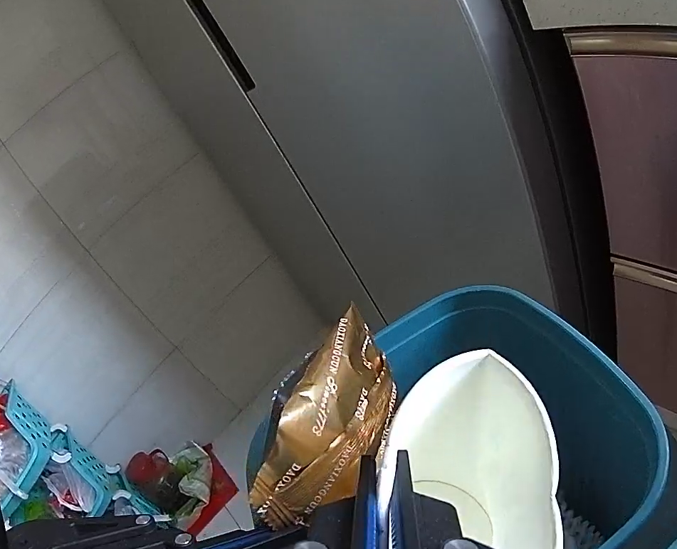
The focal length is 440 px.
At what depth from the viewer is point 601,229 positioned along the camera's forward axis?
1.851 ft

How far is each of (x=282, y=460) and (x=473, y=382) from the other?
7.4 cm

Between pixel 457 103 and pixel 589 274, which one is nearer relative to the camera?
pixel 457 103

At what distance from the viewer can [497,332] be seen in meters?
0.271

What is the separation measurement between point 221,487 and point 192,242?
74.3cm

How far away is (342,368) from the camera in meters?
0.176

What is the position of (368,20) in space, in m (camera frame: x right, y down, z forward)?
(0.028, -0.314, 0.468)

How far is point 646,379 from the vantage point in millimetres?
612

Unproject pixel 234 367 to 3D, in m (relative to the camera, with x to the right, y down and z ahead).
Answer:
(-0.334, 0.286, 1.345)

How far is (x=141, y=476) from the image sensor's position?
1.145 m

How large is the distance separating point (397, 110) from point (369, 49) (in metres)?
0.094

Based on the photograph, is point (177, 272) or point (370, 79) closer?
point (370, 79)

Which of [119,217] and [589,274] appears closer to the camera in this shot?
[589,274]

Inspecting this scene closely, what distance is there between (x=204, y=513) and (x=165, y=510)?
0.464 feet

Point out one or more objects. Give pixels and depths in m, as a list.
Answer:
- squashed paper cup (482, 431): 0.133 m
- bin (603, 380): 0.184 m

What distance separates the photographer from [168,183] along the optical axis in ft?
3.721

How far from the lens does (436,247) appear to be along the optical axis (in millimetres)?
713

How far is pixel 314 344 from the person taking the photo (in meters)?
1.505
